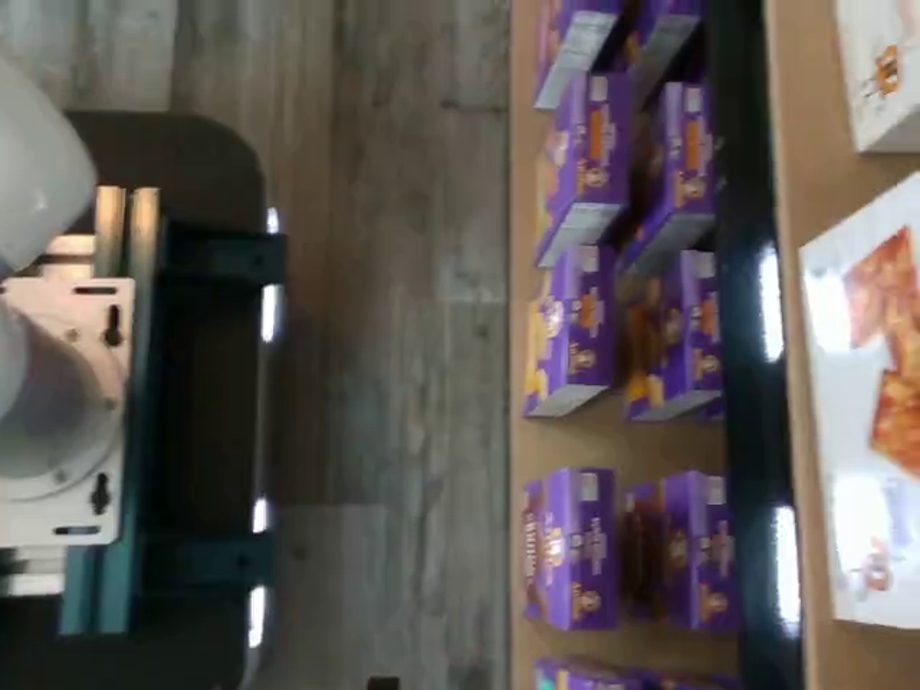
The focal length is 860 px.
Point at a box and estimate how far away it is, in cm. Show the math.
Pixel: (569, 528)
Edge pixels: (569, 469), (571, 628)
Size in pixels = sqrt((571 - 569)^2 + (628 - 469)^2) = 159 px
True size: about 13.6 cm
Depth = focal length * true size / size in pixels = 860 * 13.6 / 159 = 73.6 cm
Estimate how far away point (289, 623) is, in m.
0.978
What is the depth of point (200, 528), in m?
0.675
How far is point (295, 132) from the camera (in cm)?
111.6
